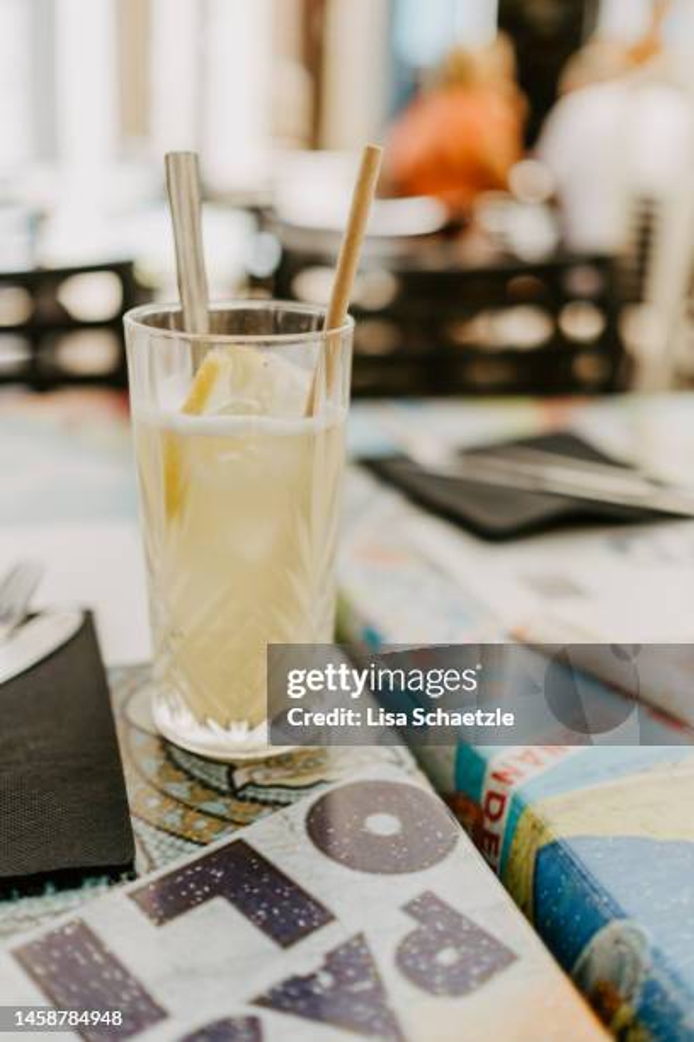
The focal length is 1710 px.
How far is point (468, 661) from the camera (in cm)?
64.1
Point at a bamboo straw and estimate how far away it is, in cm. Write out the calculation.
Position in the image: (347, 264)
Edge pixels: (313, 414), (375, 145)
Size in pixels = √((375 - 313)² + (414 - 145)²) = 276 px
True size ≈ 9.0 cm
Depth = focal length × true size / size in pixels = 1710 × 9.0 / 276 = 55.8 cm
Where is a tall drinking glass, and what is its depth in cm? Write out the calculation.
Position in the image: (237, 506)
Edge pixels: (220, 758), (247, 302)
Size in pixels = √((247 - 220)² + (758 - 302)²) = 457 px
True size ≈ 15.6 cm
Depth = focal length × true size / size in pixels = 1710 × 15.6 / 457 = 58.4 cm
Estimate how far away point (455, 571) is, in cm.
72.8
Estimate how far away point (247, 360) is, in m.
0.570
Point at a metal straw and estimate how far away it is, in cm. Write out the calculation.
Position in the image: (187, 237)
Edge pixels: (181, 152), (198, 332)
Size in pixels = √((198 - 181)² + (332 - 152)²) = 181 px
True size ≈ 6.1 cm
Depth = focal length × true size / size in pixels = 1710 × 6.1 / 181 = 57.6 cm
